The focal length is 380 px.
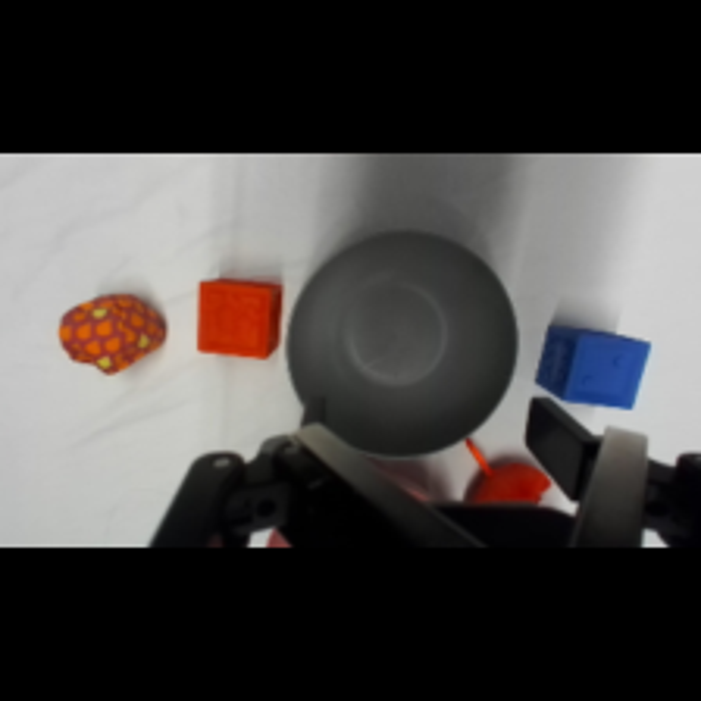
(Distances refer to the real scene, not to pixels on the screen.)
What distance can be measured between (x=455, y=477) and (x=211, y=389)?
0.806 ft

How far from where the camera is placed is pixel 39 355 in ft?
1.140

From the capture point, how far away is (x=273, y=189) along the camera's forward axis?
0.318m

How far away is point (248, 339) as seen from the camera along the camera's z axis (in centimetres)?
29.2

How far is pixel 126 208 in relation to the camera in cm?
32.3

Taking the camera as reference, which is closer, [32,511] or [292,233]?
[292,233]

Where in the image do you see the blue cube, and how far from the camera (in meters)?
(593, 367), 0.292 meters

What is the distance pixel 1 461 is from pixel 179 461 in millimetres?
175

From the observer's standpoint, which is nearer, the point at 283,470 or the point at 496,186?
the point at 283,470

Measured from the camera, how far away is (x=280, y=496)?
0.103 m

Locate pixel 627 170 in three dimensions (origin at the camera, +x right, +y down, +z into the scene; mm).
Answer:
(226, -152, 311)

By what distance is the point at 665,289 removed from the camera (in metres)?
0.328

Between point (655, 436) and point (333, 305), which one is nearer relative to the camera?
point (333, 305)

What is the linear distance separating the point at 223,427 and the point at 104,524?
164 millimetres

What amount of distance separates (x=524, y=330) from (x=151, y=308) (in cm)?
33.2

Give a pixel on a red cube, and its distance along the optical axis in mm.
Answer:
(239, 317), 289 mm

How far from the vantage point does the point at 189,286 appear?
1.095 ft

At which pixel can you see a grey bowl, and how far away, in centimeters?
(402, 342), 33.8 centimeters

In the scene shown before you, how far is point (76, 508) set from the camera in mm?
377

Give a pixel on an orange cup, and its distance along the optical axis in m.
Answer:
(508, 477), 0.334 m

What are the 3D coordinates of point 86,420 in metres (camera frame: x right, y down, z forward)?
(-0.252, 0.063, 0.359)
